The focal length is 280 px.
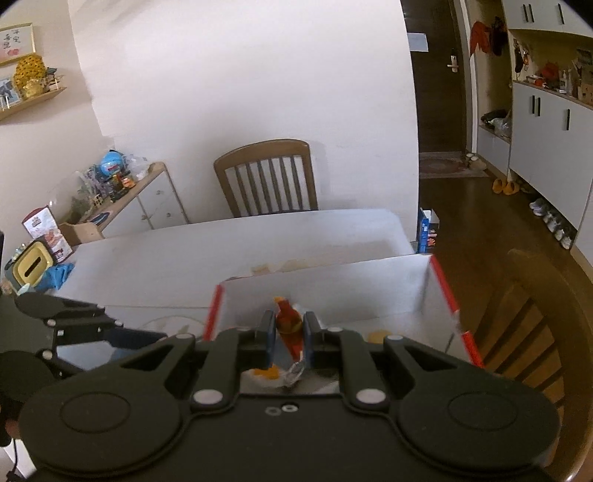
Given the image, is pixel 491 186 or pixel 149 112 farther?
pixel 491 186

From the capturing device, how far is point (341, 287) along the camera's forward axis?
1.161 feet

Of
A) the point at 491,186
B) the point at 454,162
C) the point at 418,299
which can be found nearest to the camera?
the point at 418,299

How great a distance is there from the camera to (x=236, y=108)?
113.0cm

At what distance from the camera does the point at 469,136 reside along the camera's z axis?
226.8cm

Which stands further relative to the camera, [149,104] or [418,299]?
[149,104]

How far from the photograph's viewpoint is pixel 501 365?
440 mm

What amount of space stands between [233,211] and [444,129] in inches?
94.72

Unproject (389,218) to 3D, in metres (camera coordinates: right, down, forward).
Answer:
(0.215, -0.077, 0.576)

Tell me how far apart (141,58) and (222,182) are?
31.49 inches

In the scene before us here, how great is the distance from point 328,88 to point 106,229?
1.092 meters

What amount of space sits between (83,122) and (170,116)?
1.724ft

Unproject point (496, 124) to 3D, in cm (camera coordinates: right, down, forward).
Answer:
(191.0, -120.9, 182.5)

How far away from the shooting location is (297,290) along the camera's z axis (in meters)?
0.358

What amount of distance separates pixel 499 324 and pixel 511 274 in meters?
0.144

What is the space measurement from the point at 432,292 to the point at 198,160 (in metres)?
1.295

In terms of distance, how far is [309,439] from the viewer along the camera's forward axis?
45 mm

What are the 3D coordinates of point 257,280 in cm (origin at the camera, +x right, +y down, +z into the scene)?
(-4.3, 3.3, 35.1)

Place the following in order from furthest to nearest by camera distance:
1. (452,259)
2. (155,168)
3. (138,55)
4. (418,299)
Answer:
(452,259)
(155,168)
(138,55)
(418,299)

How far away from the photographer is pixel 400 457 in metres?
0.037

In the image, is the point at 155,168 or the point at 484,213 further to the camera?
the point at 484,213

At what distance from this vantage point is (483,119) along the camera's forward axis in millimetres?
2034

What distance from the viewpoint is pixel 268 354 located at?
0.319 feet
